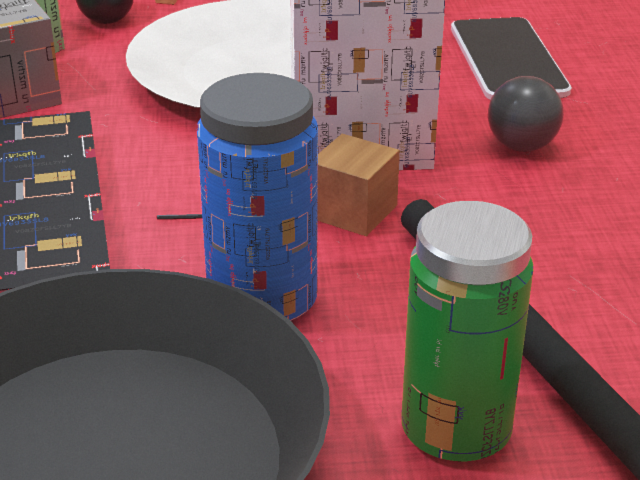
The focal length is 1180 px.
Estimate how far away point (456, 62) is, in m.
1.052
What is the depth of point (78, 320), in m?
0.709
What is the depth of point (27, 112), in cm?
97.1
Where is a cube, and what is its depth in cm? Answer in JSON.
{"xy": [357, 183], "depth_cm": 80.3}
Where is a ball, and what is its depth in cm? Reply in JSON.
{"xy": [525, 113], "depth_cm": 88.3}
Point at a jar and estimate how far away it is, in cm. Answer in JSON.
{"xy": [260, 188], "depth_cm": 67.4}
